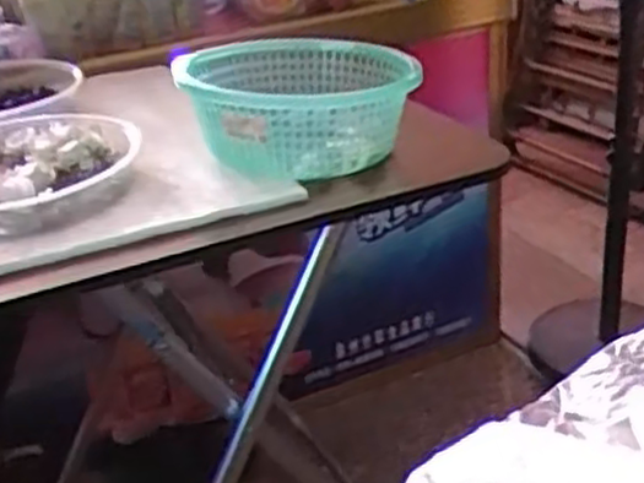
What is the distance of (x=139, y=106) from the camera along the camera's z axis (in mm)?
1130

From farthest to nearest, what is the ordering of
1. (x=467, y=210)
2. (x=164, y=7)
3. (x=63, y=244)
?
(x=467, y=210) > (x=164, y=7) > (x=63, y=244)

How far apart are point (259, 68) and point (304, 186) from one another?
0.715 feet

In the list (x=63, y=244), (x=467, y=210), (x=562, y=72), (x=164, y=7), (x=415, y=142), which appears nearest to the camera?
(x=63, y=244)

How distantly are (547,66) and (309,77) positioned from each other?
142.0cm

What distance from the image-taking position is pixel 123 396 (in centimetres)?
148.3

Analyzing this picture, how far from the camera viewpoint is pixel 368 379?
1.709 metres

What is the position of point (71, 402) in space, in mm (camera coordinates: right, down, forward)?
(-384, 247, 1411)

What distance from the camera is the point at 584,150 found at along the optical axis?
248.3cm

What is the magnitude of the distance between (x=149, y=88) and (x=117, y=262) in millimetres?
440

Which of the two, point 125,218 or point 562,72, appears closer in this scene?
point 125,218

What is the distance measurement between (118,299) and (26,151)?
18.1cm

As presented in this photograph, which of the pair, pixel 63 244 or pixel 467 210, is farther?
pixel 467 210

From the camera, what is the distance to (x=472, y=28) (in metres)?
1.497

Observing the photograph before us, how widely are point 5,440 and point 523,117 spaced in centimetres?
163.4

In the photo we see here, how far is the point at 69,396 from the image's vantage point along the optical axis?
142.1 centimetres

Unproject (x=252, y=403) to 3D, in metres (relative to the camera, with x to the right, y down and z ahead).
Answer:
(-0.074, 0.172, 0.970)

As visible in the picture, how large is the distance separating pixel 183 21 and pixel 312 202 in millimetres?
536

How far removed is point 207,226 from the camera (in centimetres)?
80.7

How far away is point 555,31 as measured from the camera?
224.8 cm

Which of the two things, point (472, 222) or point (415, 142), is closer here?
point (415, 142)

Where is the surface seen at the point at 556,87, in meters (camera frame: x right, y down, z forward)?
(0.606, -0.398, 2.357)

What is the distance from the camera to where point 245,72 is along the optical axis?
3.375ft
